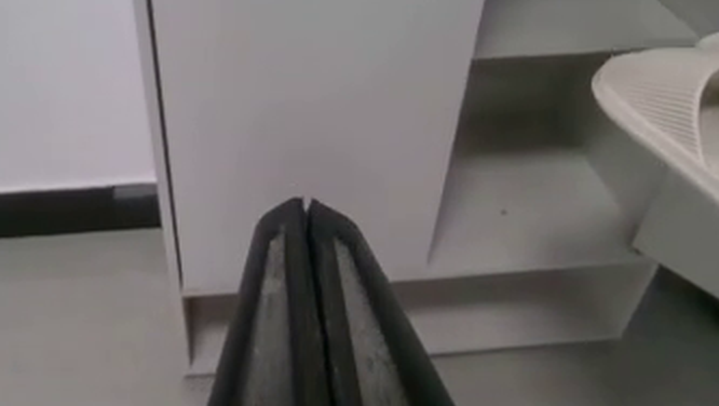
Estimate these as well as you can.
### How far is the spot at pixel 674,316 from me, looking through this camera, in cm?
about 96.7 centimetres

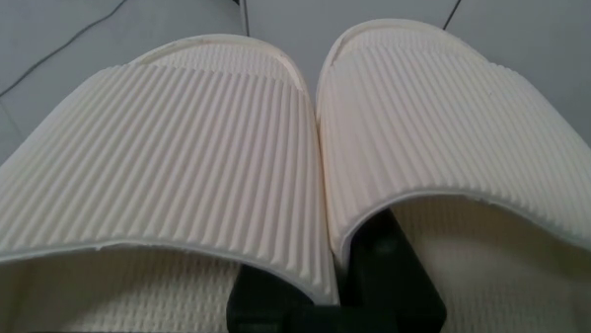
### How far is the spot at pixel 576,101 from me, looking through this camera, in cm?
about 20.7 centimetres

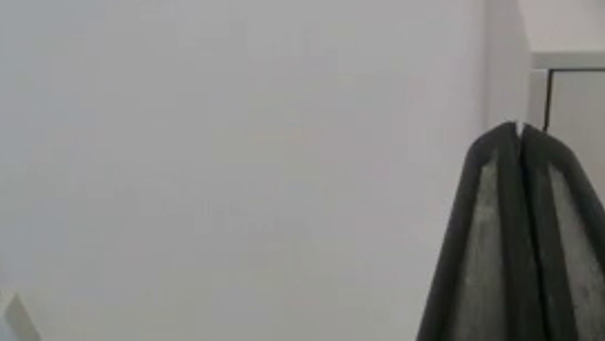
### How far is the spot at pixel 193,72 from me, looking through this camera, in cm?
about 74.9 centimetres

